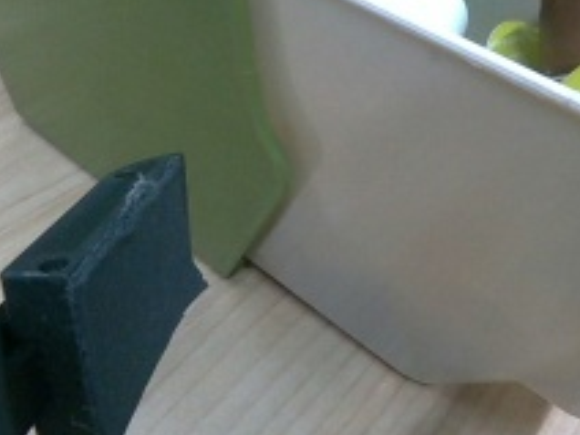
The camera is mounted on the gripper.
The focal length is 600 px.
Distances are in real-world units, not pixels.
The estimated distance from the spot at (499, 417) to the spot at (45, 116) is 181 millimeters.
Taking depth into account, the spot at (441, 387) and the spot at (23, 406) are 124 millimeters apart.
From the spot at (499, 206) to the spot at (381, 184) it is 23 millimeters.
